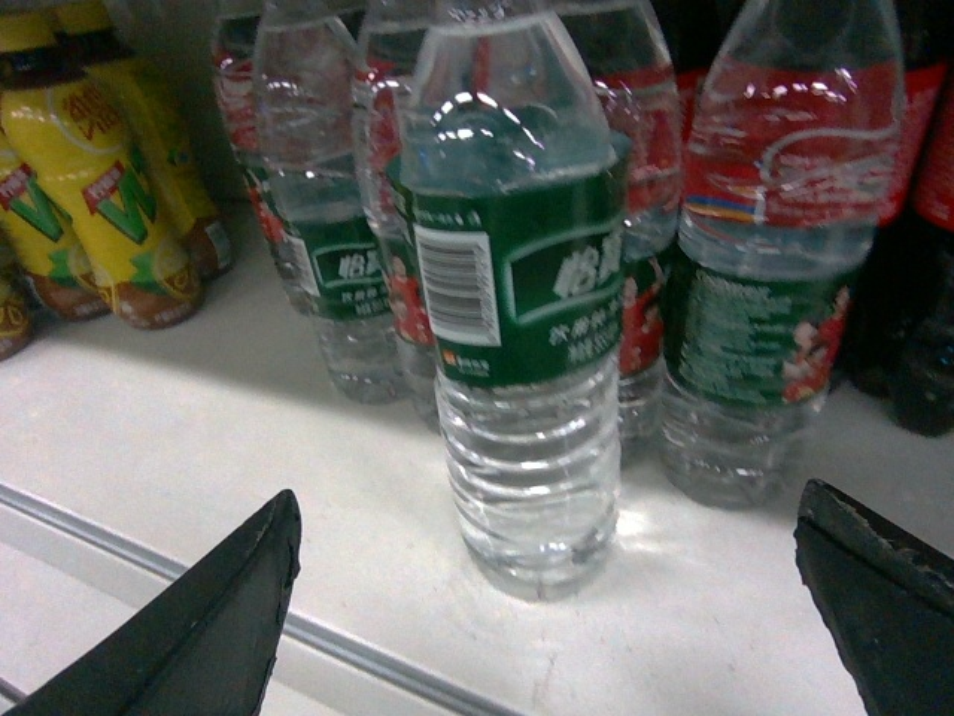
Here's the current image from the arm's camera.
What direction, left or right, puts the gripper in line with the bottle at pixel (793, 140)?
I'm going with right.

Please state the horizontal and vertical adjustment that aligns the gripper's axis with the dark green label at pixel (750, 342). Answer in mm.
Move 80 millimetres to the right and 24 millimetres down.

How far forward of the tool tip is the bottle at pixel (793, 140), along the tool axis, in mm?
Approximately 109 millimetres.

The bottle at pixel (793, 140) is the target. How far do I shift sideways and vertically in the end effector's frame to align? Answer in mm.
In the gripper's frame, pointing the fingers straight at the bottle at pixel (793, 140) calls for a shift of 79 millimetres to the right and 42 millimetres up.

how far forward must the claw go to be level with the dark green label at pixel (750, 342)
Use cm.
Looks like 10.8 centimetres.

